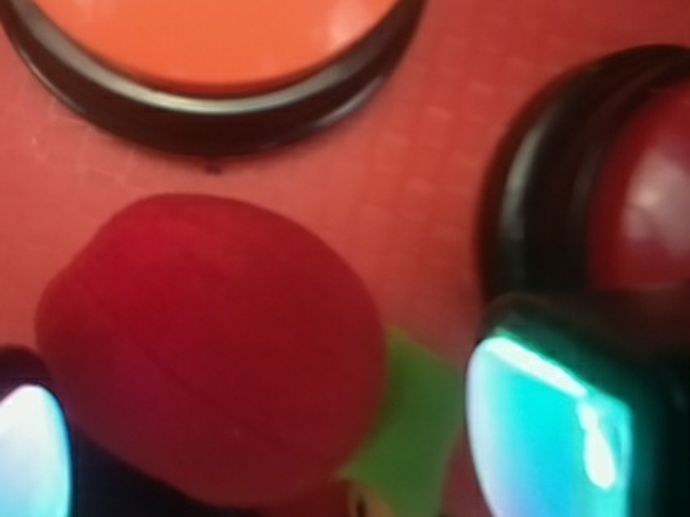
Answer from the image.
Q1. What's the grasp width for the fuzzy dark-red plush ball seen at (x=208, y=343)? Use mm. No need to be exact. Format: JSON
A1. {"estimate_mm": 50}

